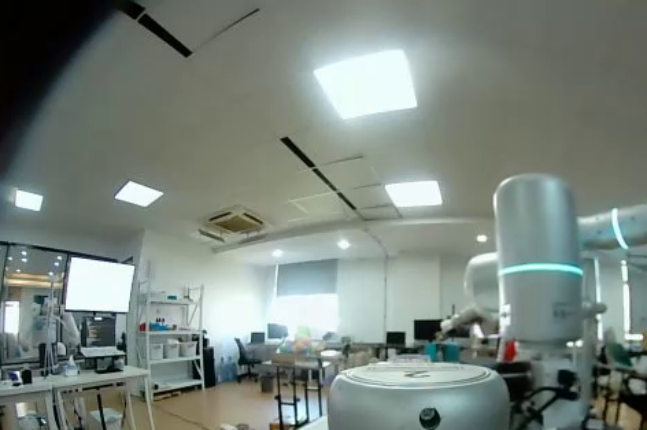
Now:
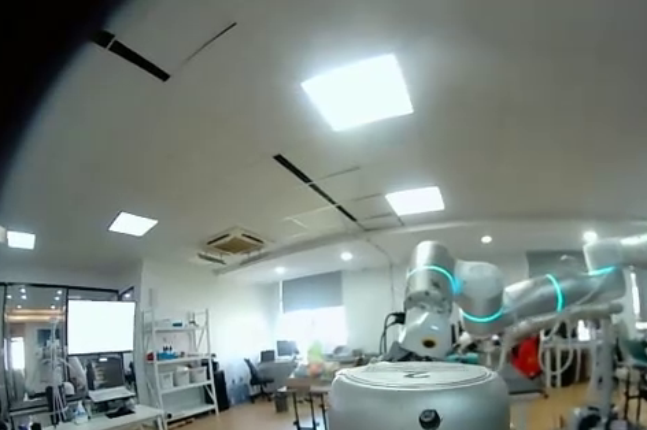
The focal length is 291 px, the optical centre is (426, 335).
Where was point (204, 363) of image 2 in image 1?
[195, 338]
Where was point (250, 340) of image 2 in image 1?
[241, 320]
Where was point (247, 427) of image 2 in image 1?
[231, 404]
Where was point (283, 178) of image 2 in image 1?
[287, 161]
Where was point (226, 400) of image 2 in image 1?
[213, 377]
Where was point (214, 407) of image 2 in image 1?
[201, 382]
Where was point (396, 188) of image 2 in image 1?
[397, 179]
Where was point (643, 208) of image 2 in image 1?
hidden
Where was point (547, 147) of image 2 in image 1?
[545, 150]
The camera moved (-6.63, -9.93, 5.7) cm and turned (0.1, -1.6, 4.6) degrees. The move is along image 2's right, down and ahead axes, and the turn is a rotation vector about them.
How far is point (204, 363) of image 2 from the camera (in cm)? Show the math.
Same point in image 1: (195, 338)
Lens distortion: too large to triangulate
Depth ~ 386.5 cm
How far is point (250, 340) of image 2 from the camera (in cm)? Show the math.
Same point in image 1: (241, 320)
Lens distortion: too large to triangulate
Depth ~ 488.3 cm
